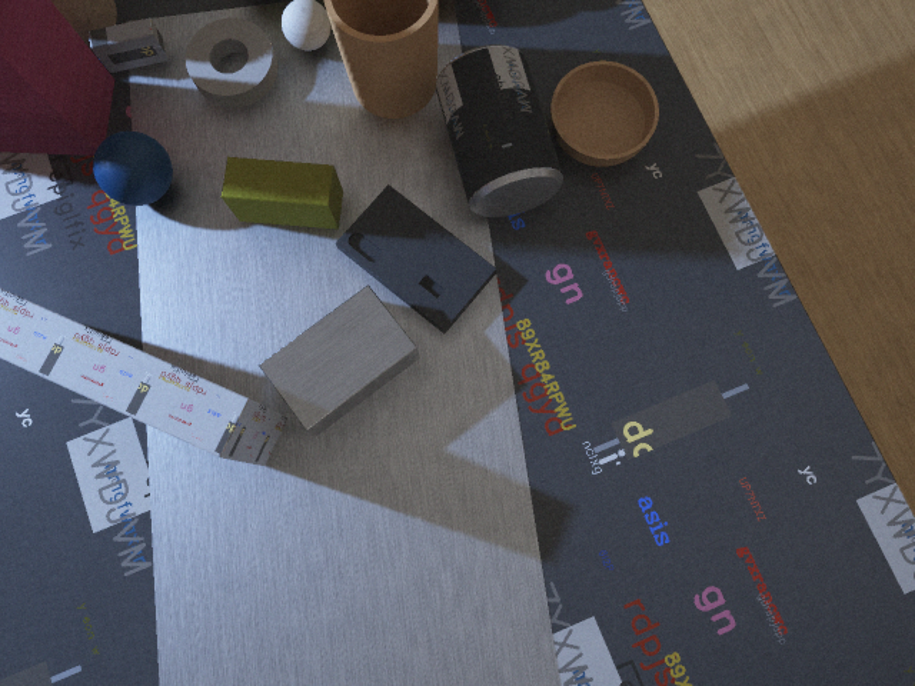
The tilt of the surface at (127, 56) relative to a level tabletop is 90°.
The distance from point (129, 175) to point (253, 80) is 5.1 in.
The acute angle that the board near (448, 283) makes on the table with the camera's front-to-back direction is 50°.
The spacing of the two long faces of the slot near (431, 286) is 0.4 in.
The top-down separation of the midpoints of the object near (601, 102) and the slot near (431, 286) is 7.8 in.
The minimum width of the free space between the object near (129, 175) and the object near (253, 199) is 2.0 in.
